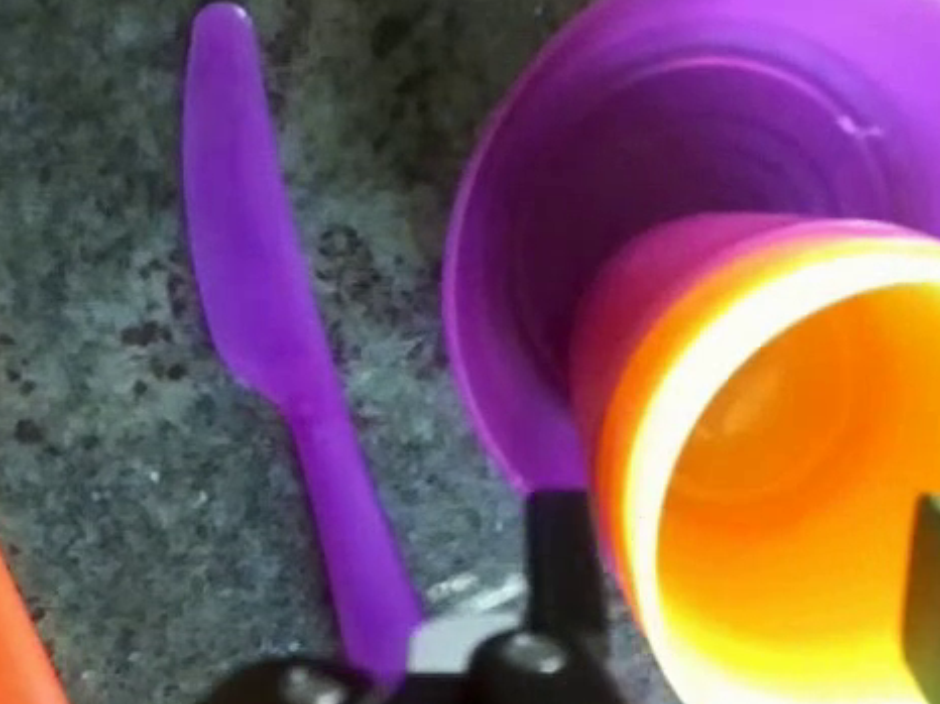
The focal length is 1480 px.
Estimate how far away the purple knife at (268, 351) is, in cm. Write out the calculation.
Actual size ≈ 2.2 cm
Opposite edges: (224, 364), (325, 335)
Apparent size = √((325 - 224)² + (364 - 335)²) = 105 px
Depth = focal length · actual size / apparent size = 1480 · 2.2 / 105 = 31.0 cm
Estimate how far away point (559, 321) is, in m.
0.311
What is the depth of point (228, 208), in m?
0.299
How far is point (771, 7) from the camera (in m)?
0.284
